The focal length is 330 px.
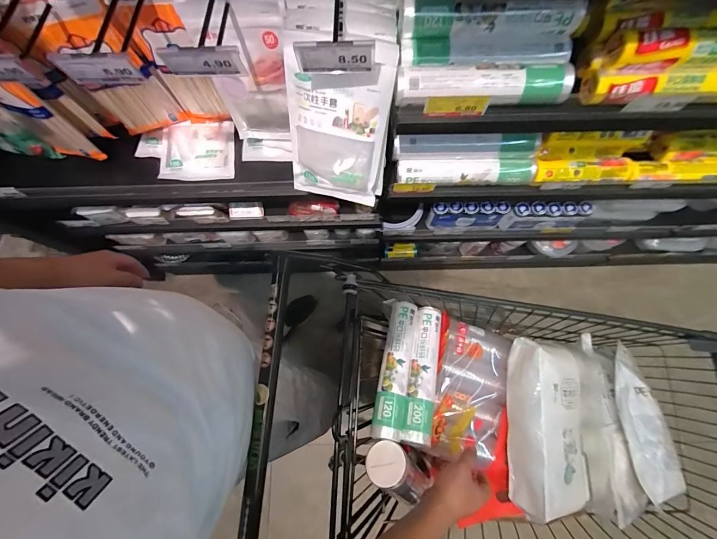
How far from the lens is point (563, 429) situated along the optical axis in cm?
55.9

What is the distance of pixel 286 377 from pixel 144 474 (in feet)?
1.258

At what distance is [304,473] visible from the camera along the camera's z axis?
4.246 ft

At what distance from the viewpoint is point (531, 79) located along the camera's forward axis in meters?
0.478

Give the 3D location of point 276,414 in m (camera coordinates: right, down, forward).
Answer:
(-0.133, 0.235, 0.527)

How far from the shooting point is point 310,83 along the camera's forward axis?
48.3cm

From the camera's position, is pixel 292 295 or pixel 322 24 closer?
pixel 322 24

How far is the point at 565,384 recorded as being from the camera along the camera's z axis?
1.898 feet

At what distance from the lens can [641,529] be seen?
23.33 inches

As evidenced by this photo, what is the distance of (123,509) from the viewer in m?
0.193

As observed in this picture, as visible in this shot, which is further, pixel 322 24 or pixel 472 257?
pixel 472 257

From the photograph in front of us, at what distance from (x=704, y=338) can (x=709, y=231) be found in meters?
0.676

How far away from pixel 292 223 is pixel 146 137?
1.284ft

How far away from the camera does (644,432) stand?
0.637 metres

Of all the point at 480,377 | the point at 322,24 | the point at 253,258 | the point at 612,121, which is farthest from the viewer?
the point at 253,258

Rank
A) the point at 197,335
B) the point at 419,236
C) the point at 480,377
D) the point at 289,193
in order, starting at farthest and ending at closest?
the point at 419,236 → the point at 289,193 → the point at 480,377 → the point at 197,335

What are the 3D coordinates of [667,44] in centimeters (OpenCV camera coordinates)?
(42.5, -30.9, 44.7)

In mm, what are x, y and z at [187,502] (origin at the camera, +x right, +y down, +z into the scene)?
(-122, 166, 232)

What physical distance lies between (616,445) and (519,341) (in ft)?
0.986

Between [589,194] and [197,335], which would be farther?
[589,194]

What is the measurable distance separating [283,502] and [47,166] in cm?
130.4

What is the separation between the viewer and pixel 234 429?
0.355 meters

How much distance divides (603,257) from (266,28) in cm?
141.0
